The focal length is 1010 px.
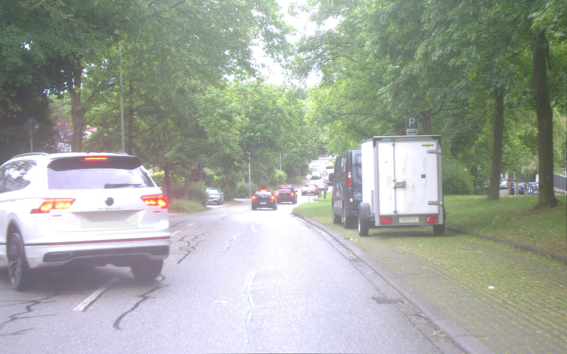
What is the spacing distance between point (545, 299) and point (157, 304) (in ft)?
13.5

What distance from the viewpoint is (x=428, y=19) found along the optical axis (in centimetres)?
1522

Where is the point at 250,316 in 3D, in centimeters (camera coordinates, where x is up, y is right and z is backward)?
(-140, -31, -1001)

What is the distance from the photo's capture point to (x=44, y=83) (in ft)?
109

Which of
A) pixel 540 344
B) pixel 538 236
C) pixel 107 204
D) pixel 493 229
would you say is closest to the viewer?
pixel 540 344

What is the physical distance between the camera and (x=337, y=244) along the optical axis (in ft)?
65.1

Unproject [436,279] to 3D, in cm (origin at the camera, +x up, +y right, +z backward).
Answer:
(-134, 198, -1290)

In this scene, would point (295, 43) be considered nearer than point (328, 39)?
Yes

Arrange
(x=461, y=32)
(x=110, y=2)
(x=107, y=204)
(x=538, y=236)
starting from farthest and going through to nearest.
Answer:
1. (x=110, y=2)
2. (x=538, y=236)
3. (x=461, y=32)
4. (x=107, y=204)

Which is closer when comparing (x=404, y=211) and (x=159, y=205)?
(x=159, y=205)

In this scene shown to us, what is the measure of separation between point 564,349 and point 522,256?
748 cm

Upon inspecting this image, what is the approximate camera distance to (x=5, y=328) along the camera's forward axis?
9.09 m

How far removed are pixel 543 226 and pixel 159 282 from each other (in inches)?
380

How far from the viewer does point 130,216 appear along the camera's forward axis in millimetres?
11593

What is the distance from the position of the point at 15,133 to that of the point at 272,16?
8901 mm

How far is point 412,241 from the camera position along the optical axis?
19137mm

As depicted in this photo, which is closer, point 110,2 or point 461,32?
point 461,32

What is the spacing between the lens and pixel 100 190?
37.7ft

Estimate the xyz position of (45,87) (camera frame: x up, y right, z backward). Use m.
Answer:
(2.73, -7.51, -32.26)

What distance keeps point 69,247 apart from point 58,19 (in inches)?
769

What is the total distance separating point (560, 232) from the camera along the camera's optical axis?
17.3 meters

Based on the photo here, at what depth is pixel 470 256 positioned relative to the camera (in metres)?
15.8

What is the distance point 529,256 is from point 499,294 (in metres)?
4.33
